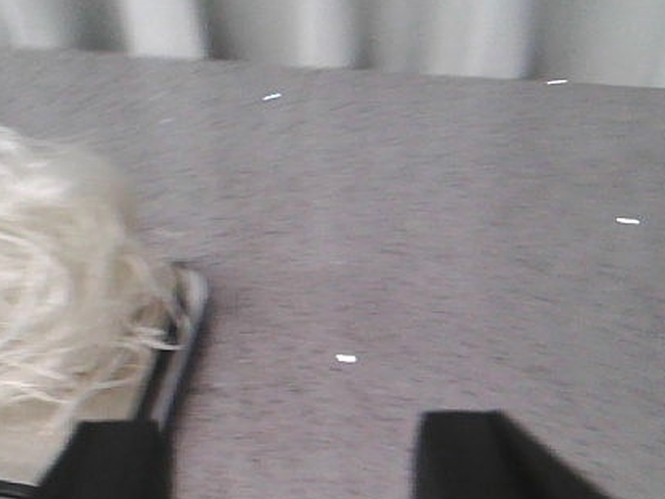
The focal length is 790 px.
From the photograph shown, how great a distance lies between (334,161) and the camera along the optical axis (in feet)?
1.775

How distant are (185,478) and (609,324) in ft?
0.781

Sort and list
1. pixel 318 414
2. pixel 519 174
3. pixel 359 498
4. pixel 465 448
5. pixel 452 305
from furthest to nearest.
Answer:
pixel 519 174
pixel 452 305
pixel 318 414
pixel 359 498
pixel 465 448

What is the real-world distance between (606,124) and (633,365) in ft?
0.732

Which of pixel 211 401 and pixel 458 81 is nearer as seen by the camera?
pixel 211 401

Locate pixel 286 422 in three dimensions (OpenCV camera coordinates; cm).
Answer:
(-2.2, 8.4, 38.1)

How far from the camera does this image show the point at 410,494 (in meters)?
0.355

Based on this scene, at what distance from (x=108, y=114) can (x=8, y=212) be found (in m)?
0.287

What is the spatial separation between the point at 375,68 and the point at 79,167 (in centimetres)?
37.4

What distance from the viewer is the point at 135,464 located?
97mm

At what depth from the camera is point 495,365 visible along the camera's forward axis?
414mm

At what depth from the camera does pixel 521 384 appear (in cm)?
40.5

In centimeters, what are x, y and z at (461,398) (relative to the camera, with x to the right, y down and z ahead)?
(6.3, 7.4, 39.6)

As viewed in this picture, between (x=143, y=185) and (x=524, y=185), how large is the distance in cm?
24.9

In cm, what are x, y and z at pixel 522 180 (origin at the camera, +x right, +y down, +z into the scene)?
(12.4, -4.5, 52.9)

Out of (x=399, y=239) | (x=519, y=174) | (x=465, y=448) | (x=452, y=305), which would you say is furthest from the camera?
(x=519, y=174)

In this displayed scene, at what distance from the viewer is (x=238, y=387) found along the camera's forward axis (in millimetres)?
395

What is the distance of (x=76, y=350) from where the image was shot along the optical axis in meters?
0.335

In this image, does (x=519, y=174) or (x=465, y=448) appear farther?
(x=519, y=174)

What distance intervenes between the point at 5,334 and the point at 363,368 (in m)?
0.179

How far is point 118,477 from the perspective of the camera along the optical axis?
0.094 meters

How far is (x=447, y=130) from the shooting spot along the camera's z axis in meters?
0.570

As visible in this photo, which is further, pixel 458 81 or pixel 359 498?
pixel 458 81
